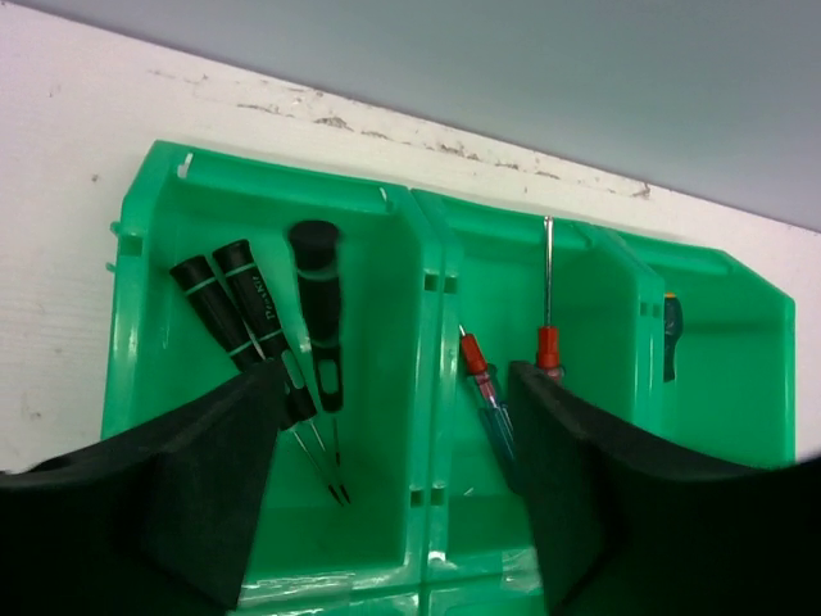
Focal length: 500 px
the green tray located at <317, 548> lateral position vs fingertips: left by 1.3 in
